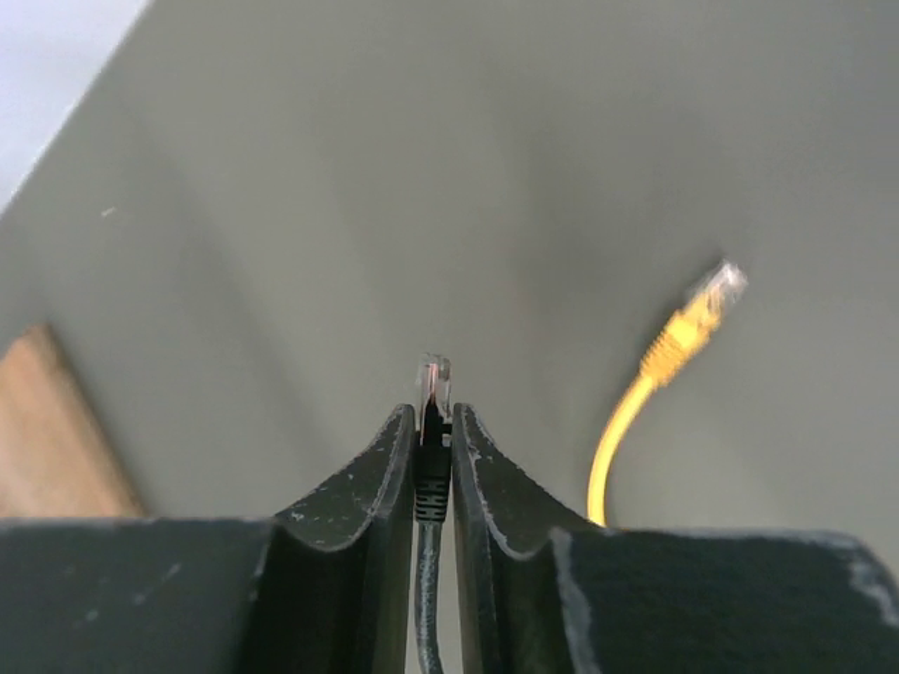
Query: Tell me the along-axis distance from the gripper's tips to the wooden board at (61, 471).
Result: Looks like 92 mm.
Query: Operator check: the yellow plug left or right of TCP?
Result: Going by the photo, right.
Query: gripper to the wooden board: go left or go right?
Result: Looks like left.
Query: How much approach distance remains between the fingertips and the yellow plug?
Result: It's 37 mm.
